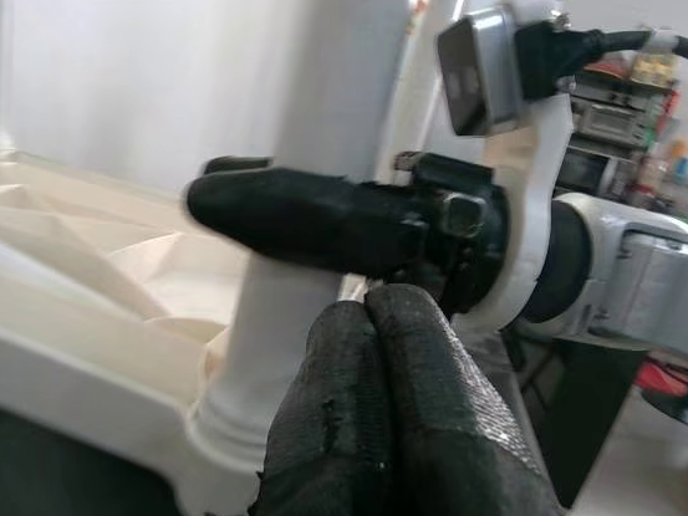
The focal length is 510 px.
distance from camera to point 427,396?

Its depth is about 0.062 metres.

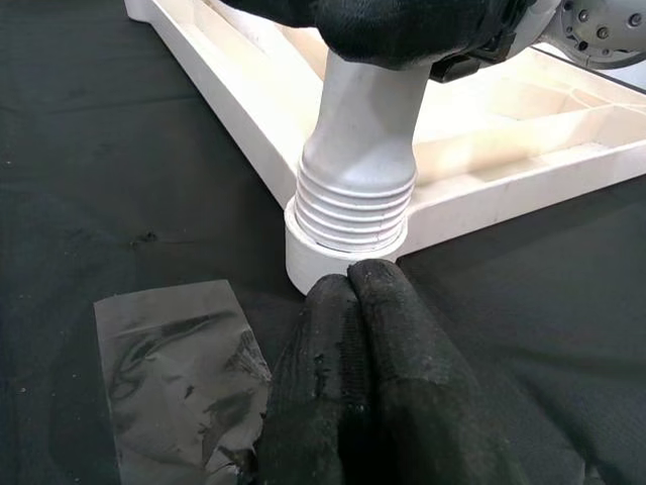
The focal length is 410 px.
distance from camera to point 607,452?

Its depth is about 0.170 metres.

